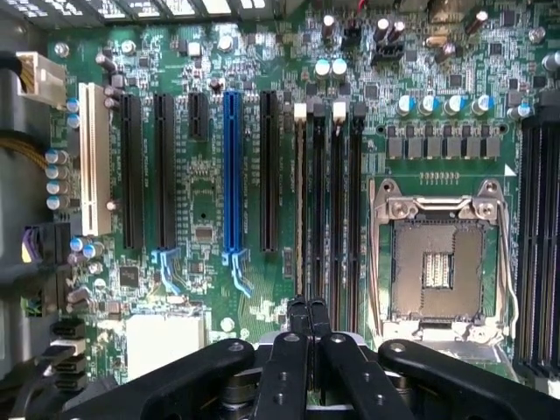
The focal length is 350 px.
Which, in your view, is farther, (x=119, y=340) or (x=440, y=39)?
(x=119, y=340)

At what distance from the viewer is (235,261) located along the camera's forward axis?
0.621ft

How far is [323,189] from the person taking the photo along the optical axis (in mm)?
195

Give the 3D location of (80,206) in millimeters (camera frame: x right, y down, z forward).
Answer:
(-123, -4, 211)

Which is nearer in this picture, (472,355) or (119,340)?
(472,355)

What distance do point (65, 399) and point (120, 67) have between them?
0.670 ft

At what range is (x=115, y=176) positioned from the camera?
208 millimetres

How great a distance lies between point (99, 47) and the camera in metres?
0.20

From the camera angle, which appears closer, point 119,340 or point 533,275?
point 533,275

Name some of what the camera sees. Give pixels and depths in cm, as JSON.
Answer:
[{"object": "ram", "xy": [301, 206], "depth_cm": 18.2}, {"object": "square CPU socket", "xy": [437, 262], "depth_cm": 19.3}]

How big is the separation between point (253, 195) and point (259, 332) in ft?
0.27

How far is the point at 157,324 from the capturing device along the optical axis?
0.665ft

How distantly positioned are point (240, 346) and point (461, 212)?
0.486ft

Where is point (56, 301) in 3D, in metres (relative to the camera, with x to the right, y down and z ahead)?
(-0.131, 0.051, 0.200)

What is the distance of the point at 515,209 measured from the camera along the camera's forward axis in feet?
0.62

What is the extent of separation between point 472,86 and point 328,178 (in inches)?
3.69

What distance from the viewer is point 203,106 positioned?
195 millimetres

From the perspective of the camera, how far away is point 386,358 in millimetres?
100
